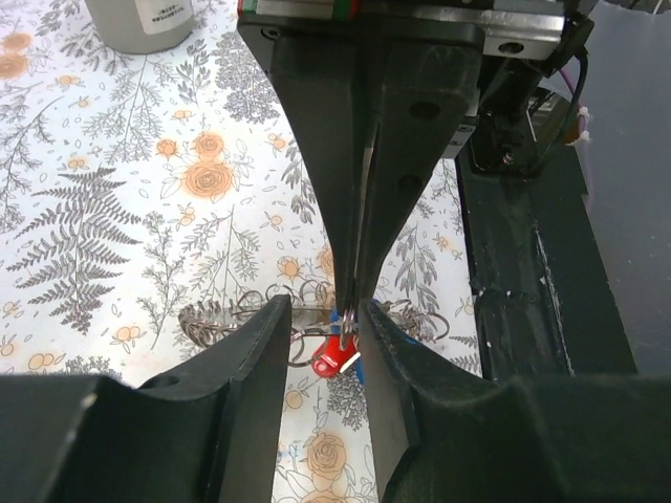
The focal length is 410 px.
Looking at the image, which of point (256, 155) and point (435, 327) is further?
point (256, 155)

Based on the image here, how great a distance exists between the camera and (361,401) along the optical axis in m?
0.293

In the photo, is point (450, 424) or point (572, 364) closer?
point (450, 424)

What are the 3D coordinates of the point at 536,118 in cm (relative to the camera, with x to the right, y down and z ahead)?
(22.9, -14.9, 44.7)

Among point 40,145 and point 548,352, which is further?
point 40,145

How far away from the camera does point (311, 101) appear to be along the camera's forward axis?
4.28 inches

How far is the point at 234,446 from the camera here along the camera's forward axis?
6.0 cm

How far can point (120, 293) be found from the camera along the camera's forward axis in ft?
1.041

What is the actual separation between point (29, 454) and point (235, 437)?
3.4 centimetres

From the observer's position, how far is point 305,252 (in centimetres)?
34.7

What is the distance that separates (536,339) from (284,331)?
0.276 m

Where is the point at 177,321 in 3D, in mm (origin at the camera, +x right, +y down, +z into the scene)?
(-113, 50, 310)

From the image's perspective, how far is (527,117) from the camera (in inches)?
17.44

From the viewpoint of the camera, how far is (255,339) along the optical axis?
0.326 feet

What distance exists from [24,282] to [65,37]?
0.305 meters

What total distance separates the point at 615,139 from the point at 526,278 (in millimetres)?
224

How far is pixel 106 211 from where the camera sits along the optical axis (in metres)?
0.352

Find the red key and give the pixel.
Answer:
(333, 362)
